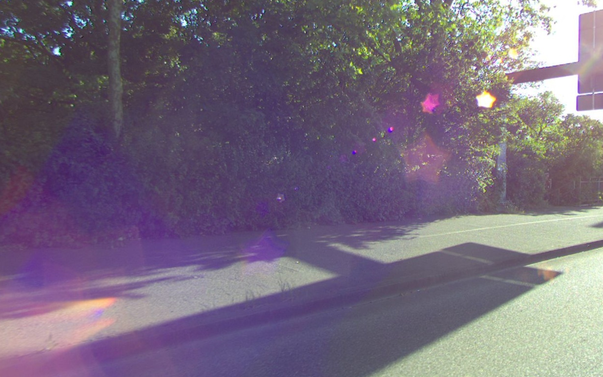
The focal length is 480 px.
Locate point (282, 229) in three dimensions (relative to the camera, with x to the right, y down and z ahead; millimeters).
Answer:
(-385, 812, 10005)

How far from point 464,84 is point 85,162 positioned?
9.68m

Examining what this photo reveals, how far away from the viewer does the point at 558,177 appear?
2180 centimetres

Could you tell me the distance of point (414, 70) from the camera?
53.4 feet

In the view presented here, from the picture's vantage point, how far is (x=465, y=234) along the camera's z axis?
10127 millimetres

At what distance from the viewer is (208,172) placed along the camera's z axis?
9.31m

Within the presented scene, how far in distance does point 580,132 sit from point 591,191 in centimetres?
333

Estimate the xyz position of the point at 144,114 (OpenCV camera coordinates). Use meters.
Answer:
(-3.20, -1.46, 9.92)

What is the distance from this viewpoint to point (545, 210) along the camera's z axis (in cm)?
1600

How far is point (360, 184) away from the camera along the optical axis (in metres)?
11.7

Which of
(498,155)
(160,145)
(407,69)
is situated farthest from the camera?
(498,155)

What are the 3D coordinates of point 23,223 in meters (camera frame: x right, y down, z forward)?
(-4.22, 0.51, 7.46)

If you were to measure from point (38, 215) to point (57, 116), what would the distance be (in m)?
2.19

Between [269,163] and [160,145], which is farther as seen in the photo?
[269,163]

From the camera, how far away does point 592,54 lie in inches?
592

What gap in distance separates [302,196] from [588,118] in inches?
695

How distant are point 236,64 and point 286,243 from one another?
13.7 feet

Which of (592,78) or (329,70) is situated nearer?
(329,70)

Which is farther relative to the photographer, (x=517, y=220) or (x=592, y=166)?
(x=592, y=166)

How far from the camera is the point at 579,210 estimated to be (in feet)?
54.4

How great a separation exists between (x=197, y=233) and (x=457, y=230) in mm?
5582

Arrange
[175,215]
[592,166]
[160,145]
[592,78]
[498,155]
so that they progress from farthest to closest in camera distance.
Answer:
[592,166], [498,155], [592,78], [160,145], [175,215]

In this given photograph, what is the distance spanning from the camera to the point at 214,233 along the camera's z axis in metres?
9.28
